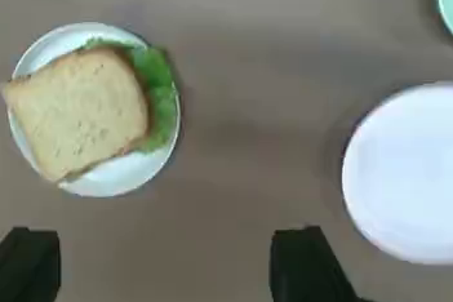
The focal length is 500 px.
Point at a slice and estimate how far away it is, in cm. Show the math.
Position in the image: (80, 110)
Opposite edges: (57, 60), (104, 159)
Size in the image = √((104 - 57)² + (159 - 60)²) = 110 px
Real size ≈ 10.3 cm
Depth = focal length · real size / size in the image = 500 · 10.3 / 110 = 46.8 cm
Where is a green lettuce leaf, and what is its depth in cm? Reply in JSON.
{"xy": [149, 61], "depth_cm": 48.8}
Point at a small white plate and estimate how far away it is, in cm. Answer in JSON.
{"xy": [123, 174], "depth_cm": 53.6}
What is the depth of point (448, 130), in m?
0.49
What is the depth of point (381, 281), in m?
0.54
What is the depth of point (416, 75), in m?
0.49
